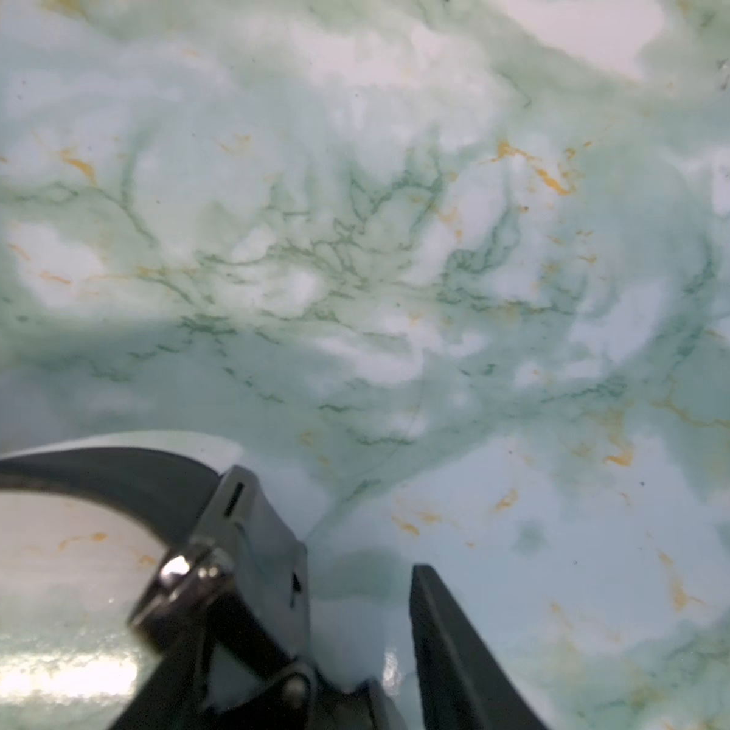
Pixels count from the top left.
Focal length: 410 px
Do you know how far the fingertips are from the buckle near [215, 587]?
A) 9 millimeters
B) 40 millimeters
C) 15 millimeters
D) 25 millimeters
B)
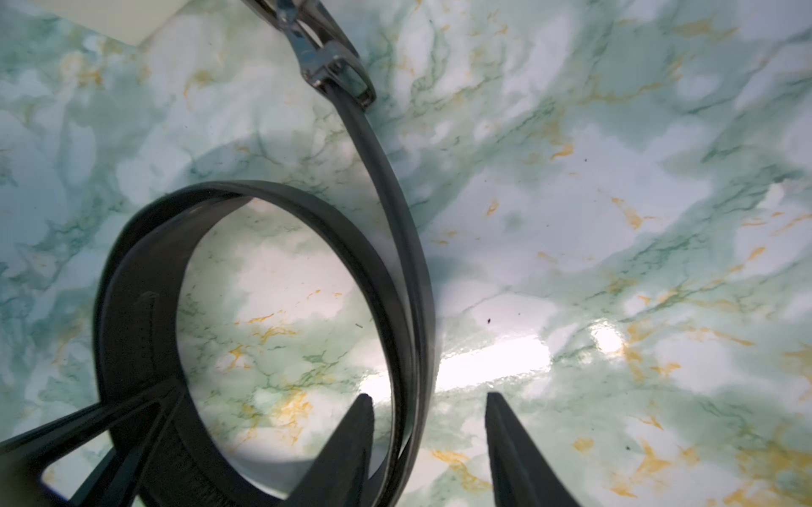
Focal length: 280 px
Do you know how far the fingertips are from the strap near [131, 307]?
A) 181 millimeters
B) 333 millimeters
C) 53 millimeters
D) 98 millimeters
A)
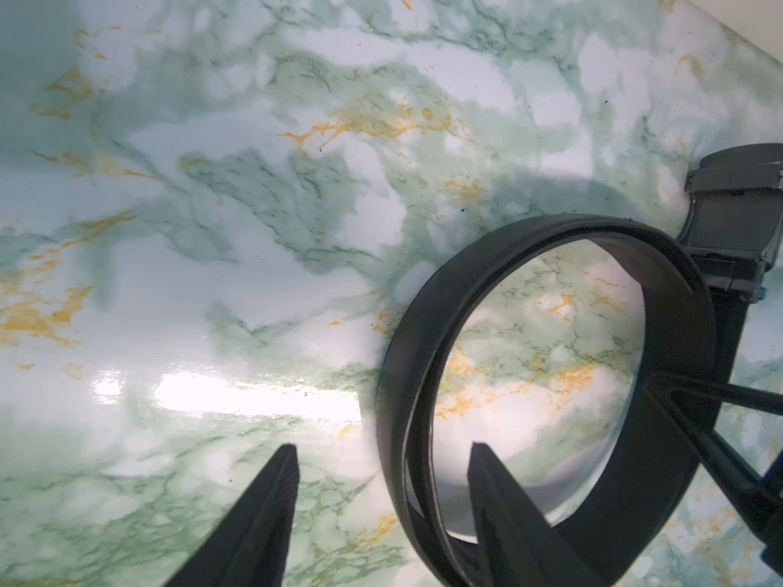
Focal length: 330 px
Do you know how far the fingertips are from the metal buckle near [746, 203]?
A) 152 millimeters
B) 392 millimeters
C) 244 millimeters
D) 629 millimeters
C)
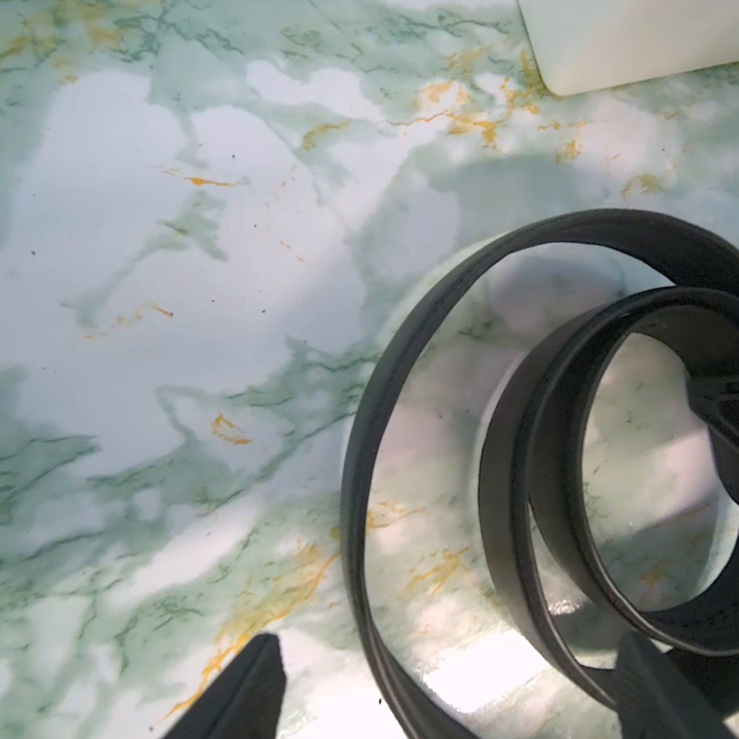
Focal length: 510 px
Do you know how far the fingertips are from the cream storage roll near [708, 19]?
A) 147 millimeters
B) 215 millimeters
B)
